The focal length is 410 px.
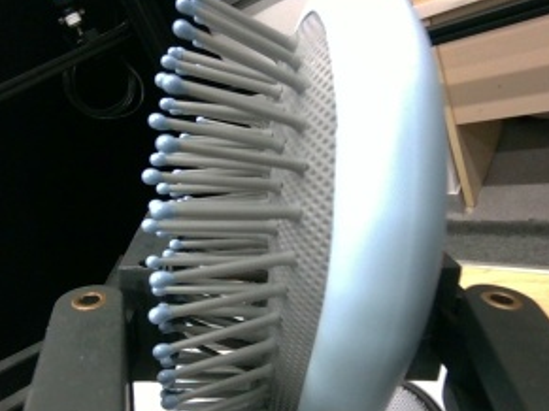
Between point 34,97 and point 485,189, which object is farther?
point 485,189

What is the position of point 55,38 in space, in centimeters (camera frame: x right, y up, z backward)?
(-64.9, 49.6, -115.2)

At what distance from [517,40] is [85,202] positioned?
131.8cm

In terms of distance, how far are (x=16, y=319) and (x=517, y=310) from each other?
136.1 centimetres

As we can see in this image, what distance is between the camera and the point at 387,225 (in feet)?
0.195

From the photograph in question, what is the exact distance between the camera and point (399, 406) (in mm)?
232

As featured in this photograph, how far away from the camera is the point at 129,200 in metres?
1.388

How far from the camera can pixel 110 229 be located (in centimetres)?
134.2

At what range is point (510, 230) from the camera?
1.352 m

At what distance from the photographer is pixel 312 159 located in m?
0.071

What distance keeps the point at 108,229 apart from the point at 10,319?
1.295ft

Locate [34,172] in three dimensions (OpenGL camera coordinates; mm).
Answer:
(-715, 99, -1154)

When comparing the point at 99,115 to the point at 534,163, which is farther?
the point at 534,163

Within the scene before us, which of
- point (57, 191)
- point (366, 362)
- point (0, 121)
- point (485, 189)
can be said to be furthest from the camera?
point (485, 189)

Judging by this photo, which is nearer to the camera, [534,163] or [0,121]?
[0,121]

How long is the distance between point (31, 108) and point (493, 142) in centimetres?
161.7

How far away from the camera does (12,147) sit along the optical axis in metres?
1.101

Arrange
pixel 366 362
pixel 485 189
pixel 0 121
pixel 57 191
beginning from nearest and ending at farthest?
pixel 366 362
pixel 0 121
pixel 57 191
pixel 485 189

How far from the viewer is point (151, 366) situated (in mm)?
83

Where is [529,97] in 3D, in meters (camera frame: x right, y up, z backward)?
(0.702, 0.302, -1.210)

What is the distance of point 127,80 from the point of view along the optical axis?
1378 mm

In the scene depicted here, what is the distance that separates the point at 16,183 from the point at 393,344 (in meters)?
1.304

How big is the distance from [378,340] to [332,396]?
0.044 ft
